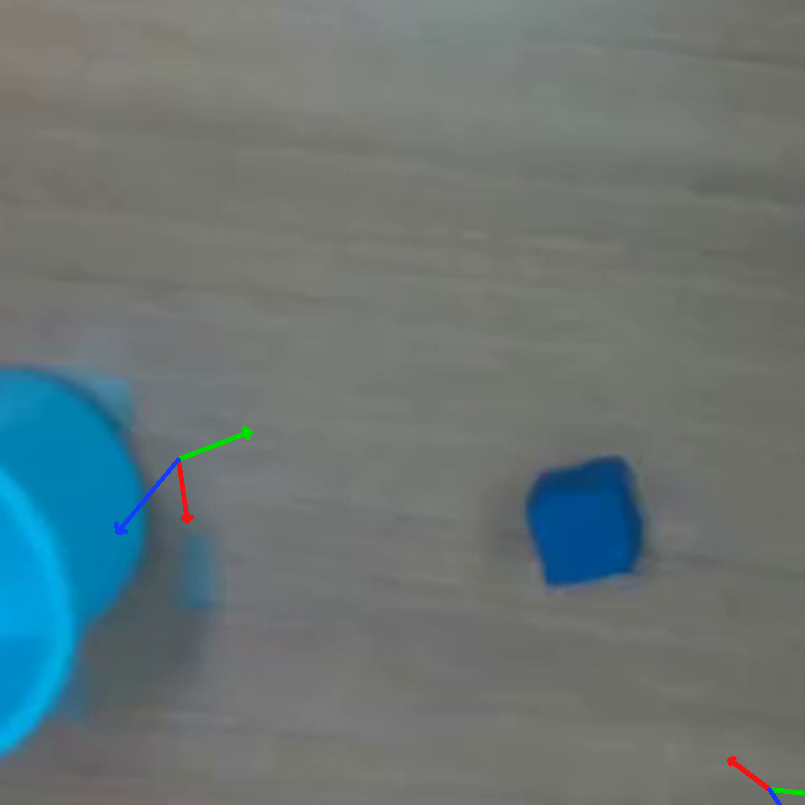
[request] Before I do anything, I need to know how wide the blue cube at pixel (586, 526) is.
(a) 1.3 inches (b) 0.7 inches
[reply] a
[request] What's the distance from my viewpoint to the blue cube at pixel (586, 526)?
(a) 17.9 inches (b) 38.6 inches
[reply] a
